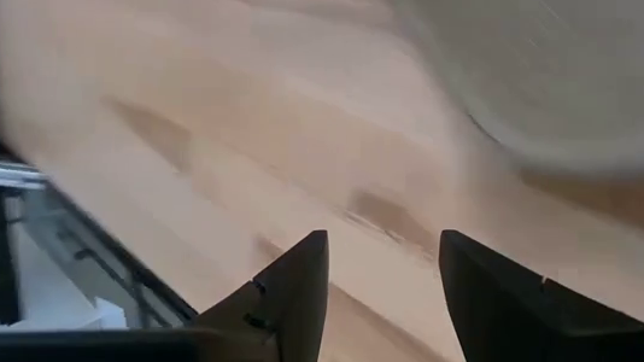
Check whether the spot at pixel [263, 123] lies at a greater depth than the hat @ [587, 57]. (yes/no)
Yes.
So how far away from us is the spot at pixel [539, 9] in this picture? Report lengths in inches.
Around 4.7 inches.
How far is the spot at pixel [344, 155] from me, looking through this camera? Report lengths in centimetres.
Looks like 18.2 centimetres.
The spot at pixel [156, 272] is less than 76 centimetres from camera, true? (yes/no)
Yes.
